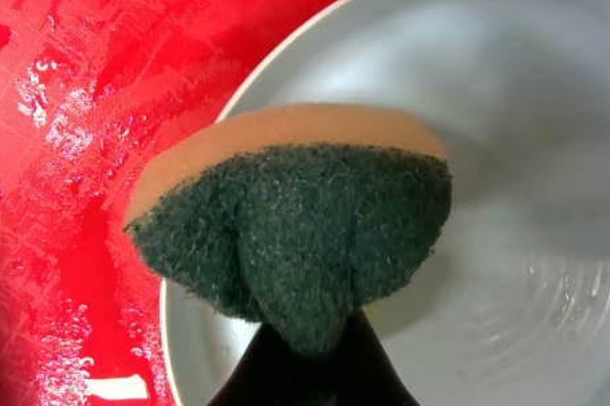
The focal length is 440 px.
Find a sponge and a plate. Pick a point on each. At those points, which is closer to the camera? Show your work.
Sponge: at (288, 207), depth ~ 7.1 cm
Plate: at (569, 73), depth ~ 12.8 cm
Depths: 7.1 < 12.8
Answer: sponge
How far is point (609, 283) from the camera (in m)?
0.142
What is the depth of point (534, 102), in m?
0.130
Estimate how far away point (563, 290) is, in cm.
14.1
